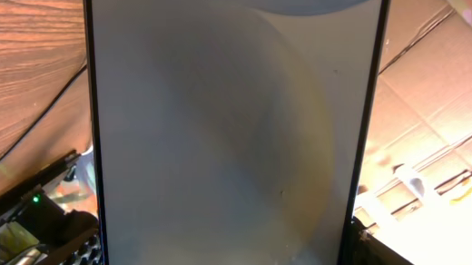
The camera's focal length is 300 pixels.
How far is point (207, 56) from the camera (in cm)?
7.4
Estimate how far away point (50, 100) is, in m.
0.369
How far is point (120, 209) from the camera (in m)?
0.086
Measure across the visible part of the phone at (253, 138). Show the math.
True span ≈ 7.4 cm
Edge pixels: (93, 138), (364, 138)
Span in pixels = 364 - 93 = 271 px
